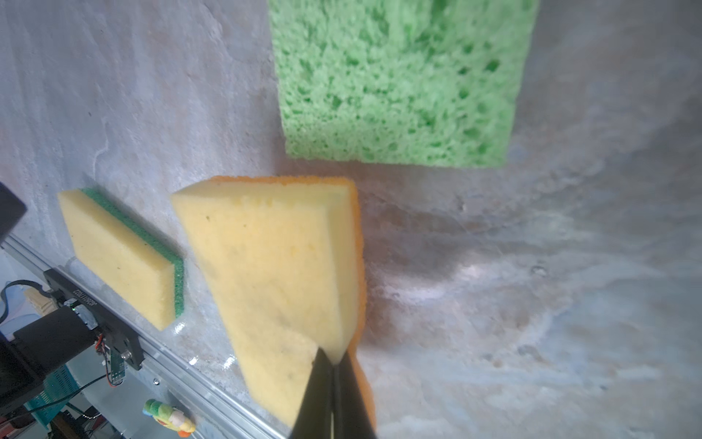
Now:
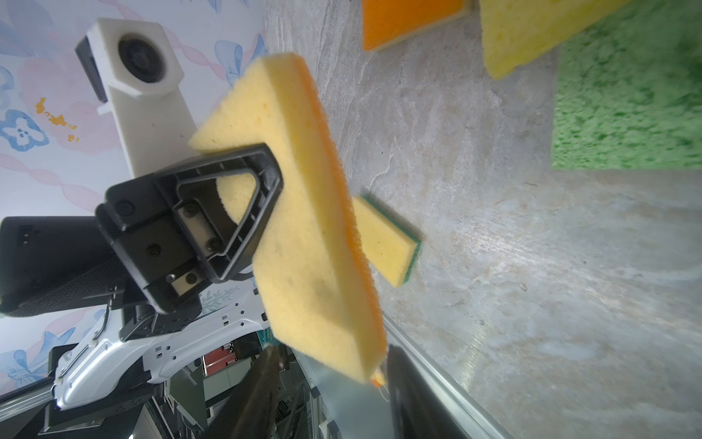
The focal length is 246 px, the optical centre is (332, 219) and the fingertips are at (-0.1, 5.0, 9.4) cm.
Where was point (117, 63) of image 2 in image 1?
out of view
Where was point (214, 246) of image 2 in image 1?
out of view
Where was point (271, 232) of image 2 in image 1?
out of view
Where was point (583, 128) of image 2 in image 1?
[312, 86]
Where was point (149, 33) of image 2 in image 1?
out of view
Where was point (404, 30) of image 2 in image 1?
out of view
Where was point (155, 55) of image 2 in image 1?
out of view
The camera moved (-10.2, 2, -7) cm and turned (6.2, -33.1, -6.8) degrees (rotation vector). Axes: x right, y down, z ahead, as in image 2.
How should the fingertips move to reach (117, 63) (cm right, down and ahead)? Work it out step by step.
In image 1: out of view, so can't triangulate
Depth ≈ 12.7 cm
Right of the camera ≈ -11.1 cm
Down from the camera ≈ -7.6 cm
From the fingertips = (right, down, depth) − fingertips = (-11.1, -7.6, 12.7) − (-0.1, 5.0, 9.4) = (-11.0, -12.6, 3.3) cm
Would closing now pinch that exact spot? no
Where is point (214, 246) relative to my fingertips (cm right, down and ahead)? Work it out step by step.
In image 1: out of view, so can't triangulate
Depth ≈ 13.6 cm
Right of the camera = (x − centre x) × depth ÷ focal length = (214 − 332) × 13.6 ÷ 246 = -6.5 cm
Down from the camera = (y − centre y) × depth ÷ focal length = (246 − 219) × 13.6 ÷ 246 = 1.5 cm
From the fingertips = (right, down, depth) − fingertips = (-6.5, 1.5, 13.6) − (-0.1, 5.0, 9.4) = (-6.4, -3.5, 4.2) cm
Would closing now pinch that exact spot? no
